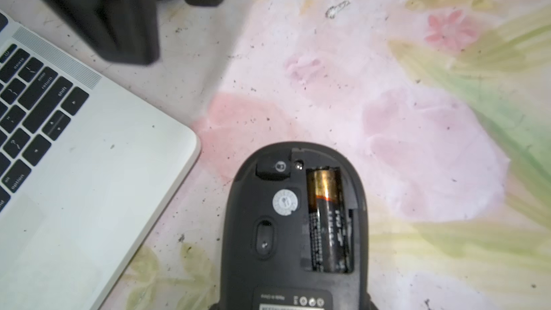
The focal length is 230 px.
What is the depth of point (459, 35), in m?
0.132
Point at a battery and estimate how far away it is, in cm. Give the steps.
Location: (327, 225)
Endpoints: (323, 169), (330, 272)
Span in the image = sqrt((330 - 323)^2 + (272 - 169)^2) = 103 px
True span ≈ 4.0 cm
Distance = focal length * true span / span in the image = 230 * 4.0 / 103 = 8.9 cm
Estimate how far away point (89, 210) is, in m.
0.129
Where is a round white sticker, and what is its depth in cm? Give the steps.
Location: (285, 199)
Endpoints: (275, 210), (294, 193)
Span in the image = sqrt((294 - 275)^2 + (210 - 193)^2) = 25 px
True span ≈ 1.1 cm
Distance = focal length * true span / span in the image = 230 * 1.1 / 25 = 10.1 cm
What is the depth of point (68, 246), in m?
0.125
